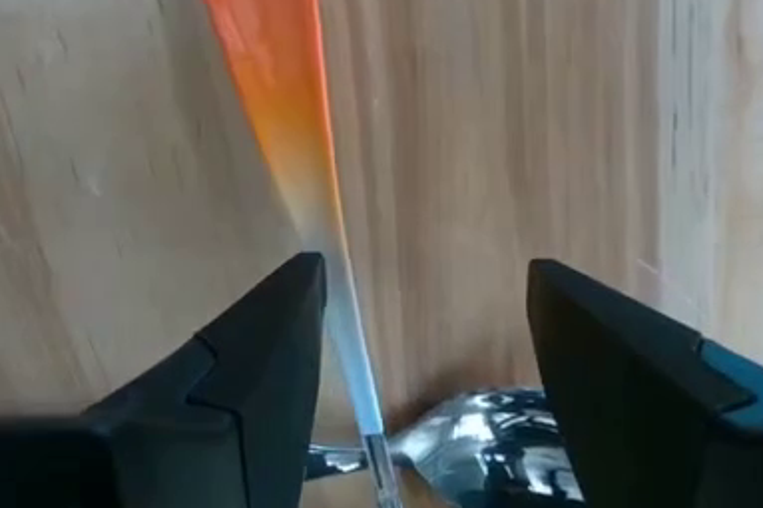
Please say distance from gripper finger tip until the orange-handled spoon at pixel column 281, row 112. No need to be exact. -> around 4 centimetres
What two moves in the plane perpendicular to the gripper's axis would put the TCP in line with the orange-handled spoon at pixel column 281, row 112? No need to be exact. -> 3 centimetres to the left / 3 centimetres up
